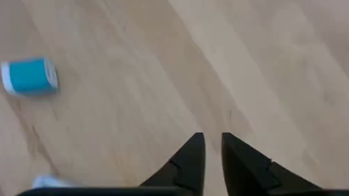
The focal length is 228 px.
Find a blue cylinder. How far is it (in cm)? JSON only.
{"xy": [29, 75], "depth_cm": 19.9}
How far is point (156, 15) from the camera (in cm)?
25.6
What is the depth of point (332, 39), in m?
0.283
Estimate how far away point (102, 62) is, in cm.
23.8
